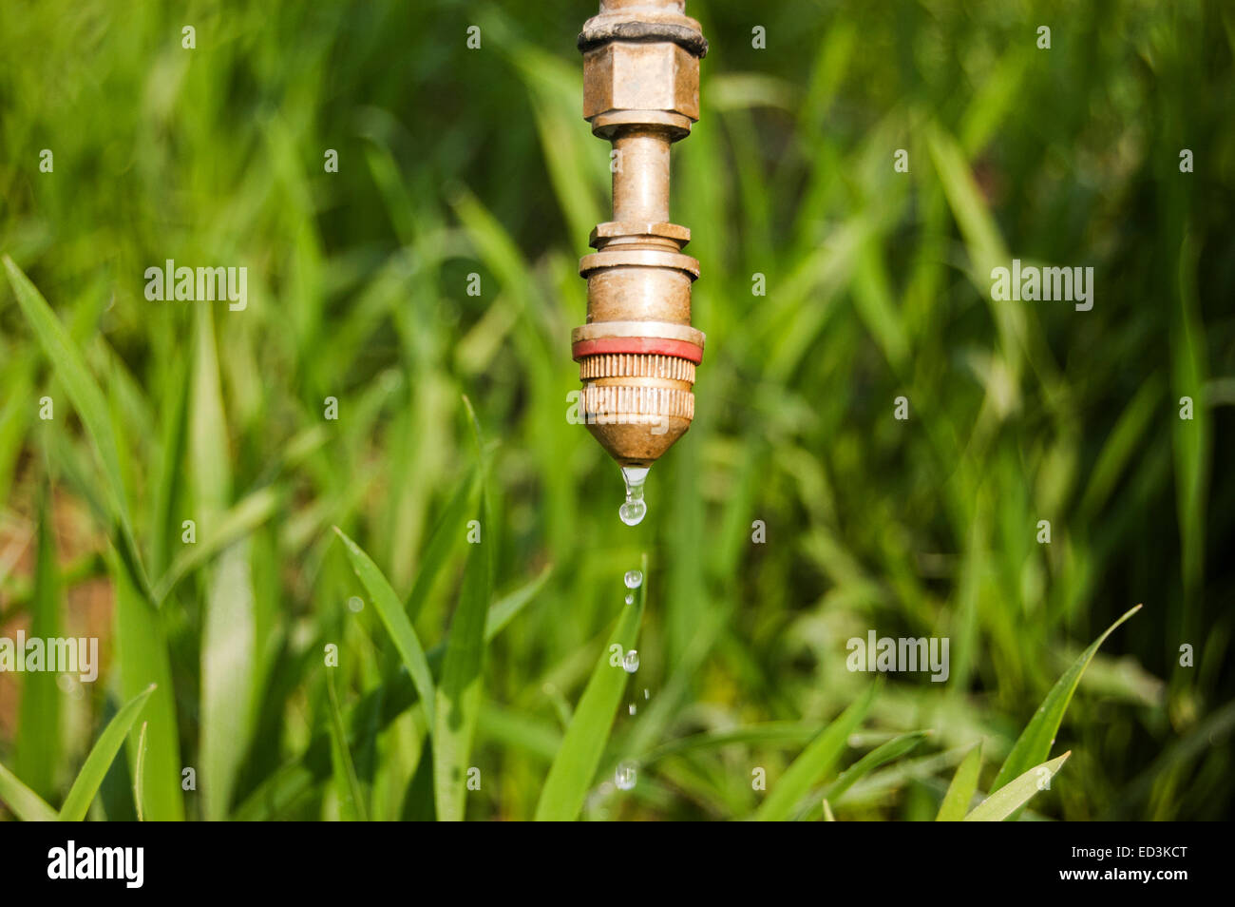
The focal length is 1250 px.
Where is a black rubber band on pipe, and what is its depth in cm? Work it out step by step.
Pixel: (643, 36)
Endpoints: (579, 32), (707, 38)
Size in pixels = √((707 − 579)² + (38 − 32)²) = 128 px
Physical size ≈ 2.6 cm
Depth = focal length × physical size ÷ size in pixels = 1250 × 2.6 ÷ 128 = 25.4 cm
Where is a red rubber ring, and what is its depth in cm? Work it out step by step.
Pixel: (637, 347)
Endpoints: (571, 346), (702, 349)
Size in pixels = √((702 − 571)² + (349 − 346)²) = 131 px
Physical size ≈ 2.6 cm
Depth = focal length × physical size ÷ size in pixels = 1250 × 2.6 ÷ 131 = 24.8 cm
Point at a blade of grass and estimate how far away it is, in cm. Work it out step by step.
Pixel: (461, 683)
Endpoints: (444, 820), (483, 490)
Size in pixels = √((483 − 444)² + (820 − 490)²) = 332 px
Physical size ≈ 8.3 cm
Depth = focal length × physical size ÷ size in pixels = 1250 × 8.3 ÷ 332 = 31.2 cm
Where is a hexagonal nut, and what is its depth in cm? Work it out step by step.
Pixel: (640, 79)
Endpoints: (583, 78), (698, 81)
Size in pixels = √((698 − 583)² + (81 − 78)²) = 115 px
Physical size ≈ 2.3 cm
Depth = focal length × physical size ÷ size in pixels = 1250 × 2.3 ÷ 115 = 25.0 cm
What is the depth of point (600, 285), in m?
0.25
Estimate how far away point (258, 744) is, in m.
0.35
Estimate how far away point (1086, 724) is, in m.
0.45
